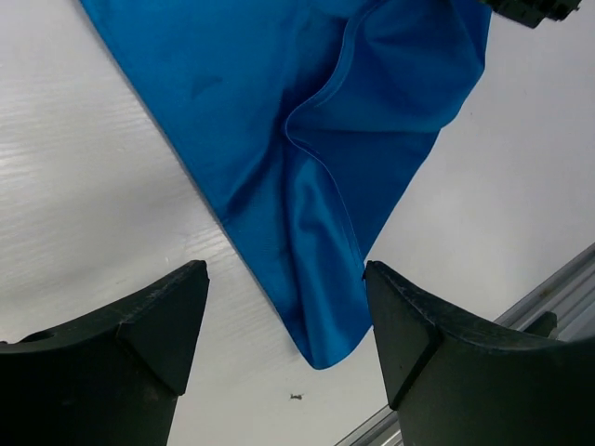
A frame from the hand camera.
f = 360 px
Prompt: Taking the surface at (197, 30) as the closer one, how much farther is the surface at (548, 141)?
1) 4 inches
2) 1 inch
3) 8 inches
4) 2 inches
Response: 3

Prompt: Taking depth into account, what's the distance between the surface at (392, 231) and the surface at (152, 122)?
1) 16 inches
2) 8 inches
Response: 2

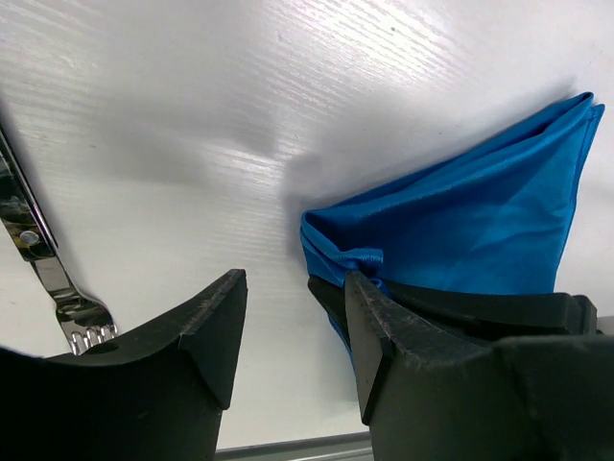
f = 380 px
Prompt: Taking the surface at (84, 125) as the closer one, how much farther is the surface at (403, 249)?
1) 4 inches
2) 2 inches
3) 7 inches
Response: 1

Prompt: Taking depth into account, what's the distance between the surface at (590, 153) and the surface at (464, 61)?
1) 3 inches
2) 11 inches
3) 5 inches
Response: 3

